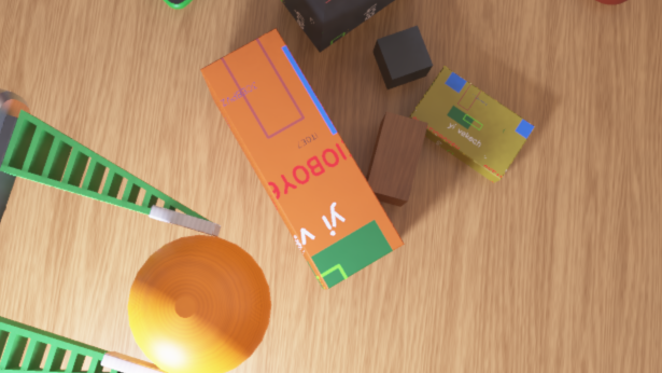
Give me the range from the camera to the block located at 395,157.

60.7cm.

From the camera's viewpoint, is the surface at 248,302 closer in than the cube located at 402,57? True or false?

True.

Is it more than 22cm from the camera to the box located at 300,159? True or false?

True.

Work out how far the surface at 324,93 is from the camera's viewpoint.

65.4cm.

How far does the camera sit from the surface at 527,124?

63.4cm.

